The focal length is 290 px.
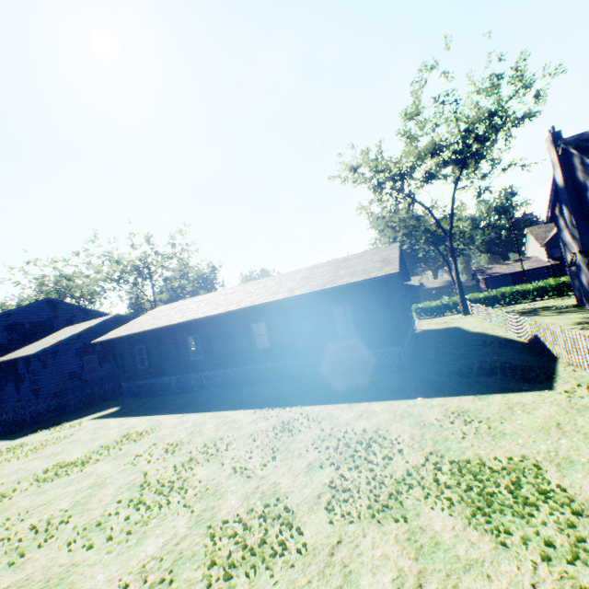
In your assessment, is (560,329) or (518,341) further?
(518,341)

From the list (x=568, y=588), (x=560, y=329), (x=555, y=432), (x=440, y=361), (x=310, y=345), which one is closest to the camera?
(x=568, y=588)

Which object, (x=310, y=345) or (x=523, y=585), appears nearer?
(x=523, y=585)

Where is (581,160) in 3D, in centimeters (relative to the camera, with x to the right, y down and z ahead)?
(1783, -833, 1831)

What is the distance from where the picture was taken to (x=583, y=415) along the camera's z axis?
6.69 meters

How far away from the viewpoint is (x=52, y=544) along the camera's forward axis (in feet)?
19.2

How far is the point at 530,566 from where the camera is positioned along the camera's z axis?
3547 mm

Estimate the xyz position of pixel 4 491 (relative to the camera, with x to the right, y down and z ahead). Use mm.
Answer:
(-8789, 5975, 8914)

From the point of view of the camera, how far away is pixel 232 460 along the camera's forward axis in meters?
7.98

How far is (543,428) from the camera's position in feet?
21.3

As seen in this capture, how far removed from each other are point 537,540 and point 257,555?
12.8ft

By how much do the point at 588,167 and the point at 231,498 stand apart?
25314 mm

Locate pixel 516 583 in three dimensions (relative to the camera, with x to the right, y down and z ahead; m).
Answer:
(2.55, 3.32, 3.38)

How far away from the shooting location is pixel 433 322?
1196 inches

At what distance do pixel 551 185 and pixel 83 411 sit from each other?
3654 centimetres

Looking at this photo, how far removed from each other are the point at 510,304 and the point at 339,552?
36404 millimetres

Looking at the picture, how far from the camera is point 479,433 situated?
6809mm

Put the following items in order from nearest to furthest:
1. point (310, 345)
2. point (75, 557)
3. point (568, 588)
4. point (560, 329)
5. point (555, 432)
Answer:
point (568, 588) → point (75, 557) → point (555, 432) → point (560, 329) → point (310, 345)

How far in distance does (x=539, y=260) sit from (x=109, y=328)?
67.5 metres

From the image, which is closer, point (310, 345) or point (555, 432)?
point (555, 432)

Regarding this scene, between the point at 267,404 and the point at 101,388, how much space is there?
16.9m

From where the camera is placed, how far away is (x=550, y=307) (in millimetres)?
23734

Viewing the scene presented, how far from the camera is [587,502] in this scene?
170 inches
